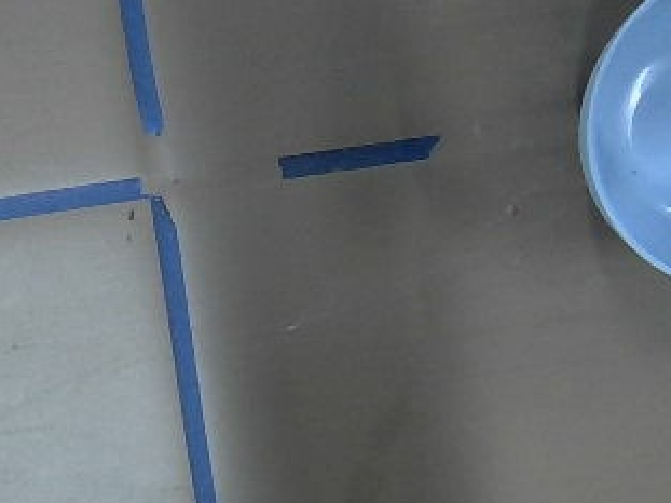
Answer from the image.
the spot at column 96, row 175 depth value - 450 mm
the spot at column 85, row 68 camera range - 445 mm
straight-line distance the spot at column 154, row 480 to the spot at column 648, row 39 - 298 mm
the spot at column 408, row 234 distance from lens - 470 mm
